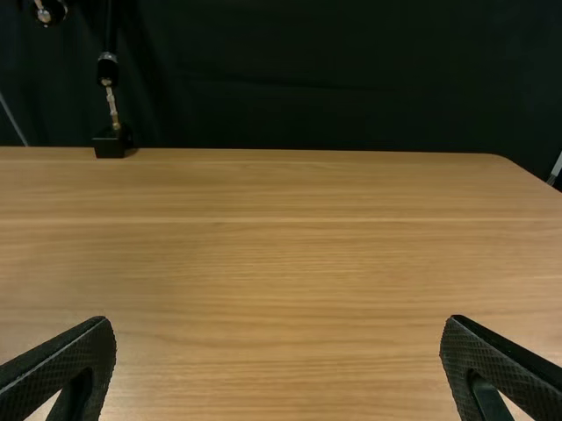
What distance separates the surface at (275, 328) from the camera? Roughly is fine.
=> around 28 centimetres
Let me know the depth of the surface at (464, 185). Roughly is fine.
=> around 52 centimetres
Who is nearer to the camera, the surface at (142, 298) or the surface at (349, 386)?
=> the surface at (349, 386)
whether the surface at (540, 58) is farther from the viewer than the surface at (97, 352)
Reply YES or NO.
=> YES
